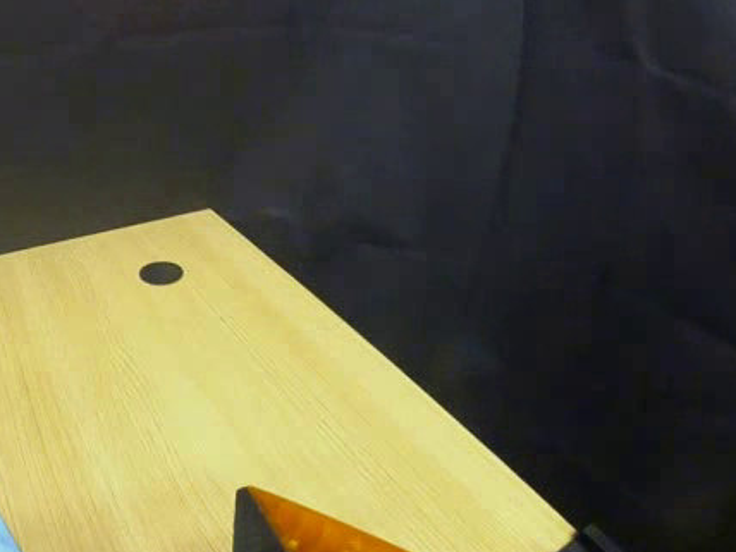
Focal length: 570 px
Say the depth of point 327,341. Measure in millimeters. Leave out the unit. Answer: 537
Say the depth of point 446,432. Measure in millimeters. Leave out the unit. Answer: 450
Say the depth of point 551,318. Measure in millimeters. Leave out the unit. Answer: 833
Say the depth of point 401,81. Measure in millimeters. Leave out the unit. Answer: 709
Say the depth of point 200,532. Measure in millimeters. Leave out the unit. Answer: 327
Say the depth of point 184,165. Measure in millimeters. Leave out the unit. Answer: 669
